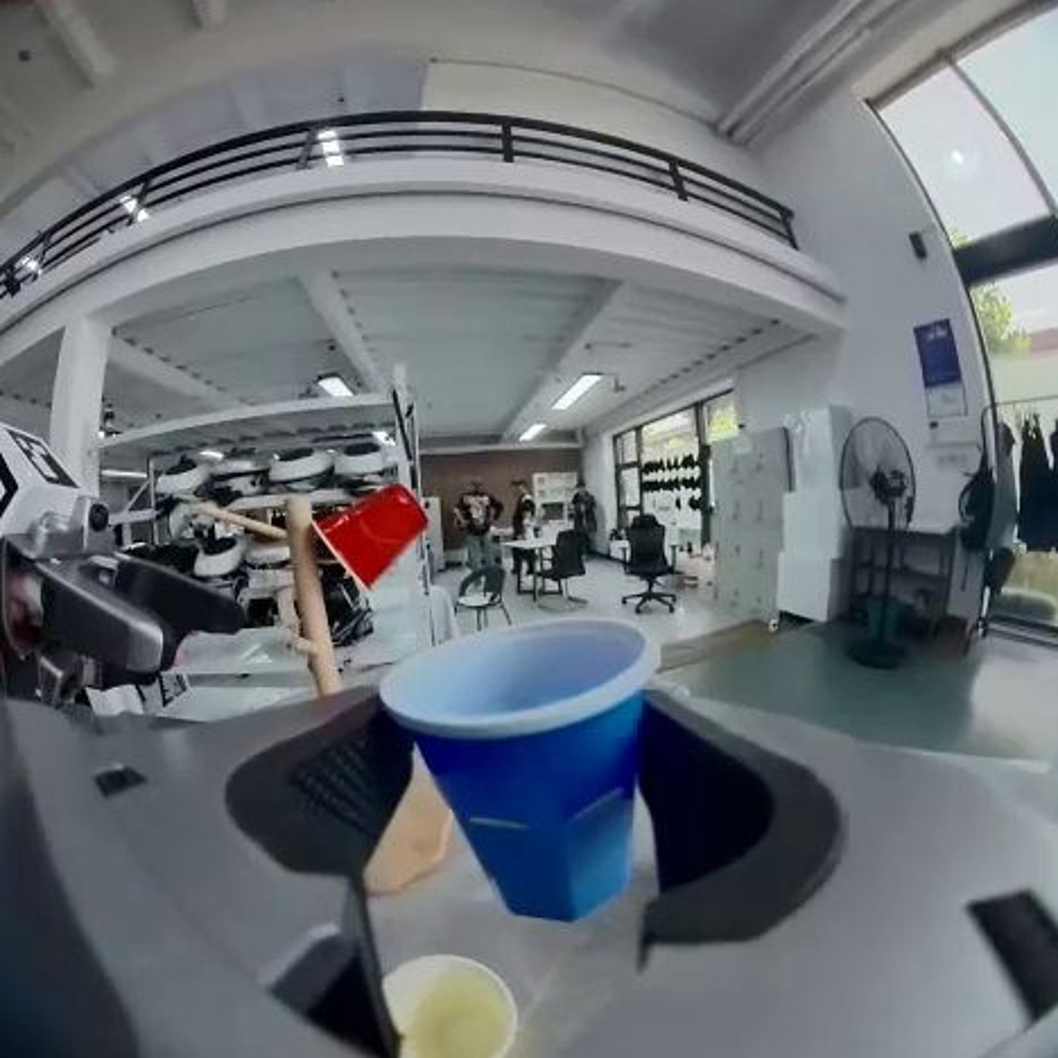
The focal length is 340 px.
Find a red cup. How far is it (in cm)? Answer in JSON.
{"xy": [385, 521], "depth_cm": 25.8}
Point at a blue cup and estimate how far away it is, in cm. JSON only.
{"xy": [521, 722], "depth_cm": 5.0}
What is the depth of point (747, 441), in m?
2.84
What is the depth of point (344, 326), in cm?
218.5
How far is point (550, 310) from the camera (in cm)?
257.6
